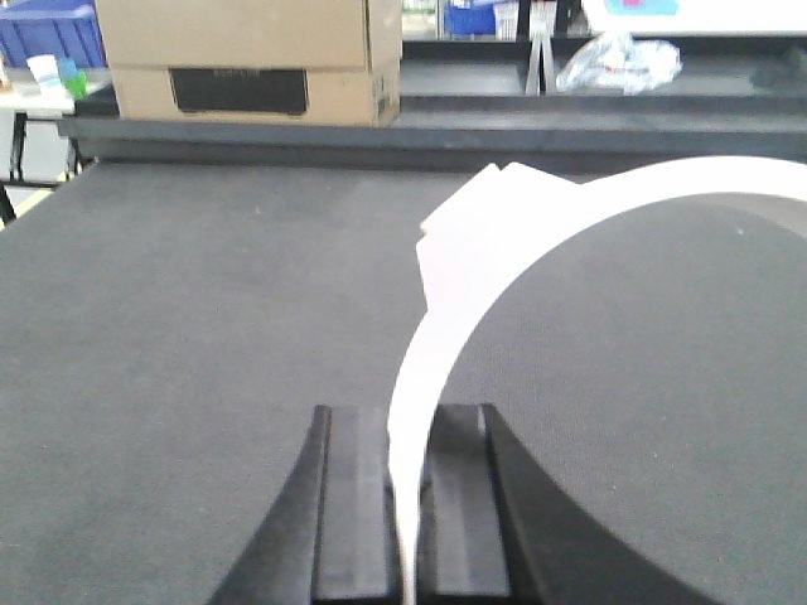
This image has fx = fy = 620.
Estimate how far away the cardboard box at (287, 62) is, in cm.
107.8
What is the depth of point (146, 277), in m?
0.824
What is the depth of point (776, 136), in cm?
96.4
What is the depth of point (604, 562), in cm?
6.9
